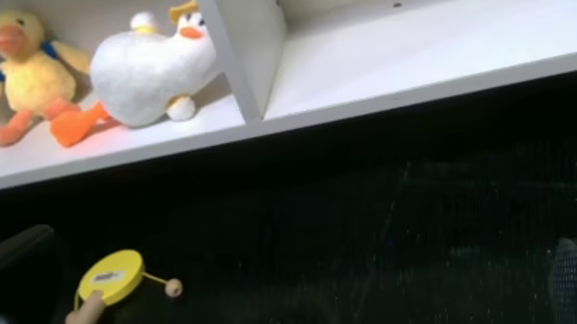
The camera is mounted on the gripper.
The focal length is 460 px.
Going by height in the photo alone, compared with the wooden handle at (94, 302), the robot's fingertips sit higher.
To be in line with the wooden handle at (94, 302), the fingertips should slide 13.7 centimeters left.
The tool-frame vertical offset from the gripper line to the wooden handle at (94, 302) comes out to 21.0 centimeters down.
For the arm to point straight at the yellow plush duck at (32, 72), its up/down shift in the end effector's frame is 11.5 centimeters down.
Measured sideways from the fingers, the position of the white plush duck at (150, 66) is 10.2 centimeters left.
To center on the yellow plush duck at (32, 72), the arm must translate left.
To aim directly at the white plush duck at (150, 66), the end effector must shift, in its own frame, down.
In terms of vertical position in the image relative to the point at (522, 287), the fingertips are further up.
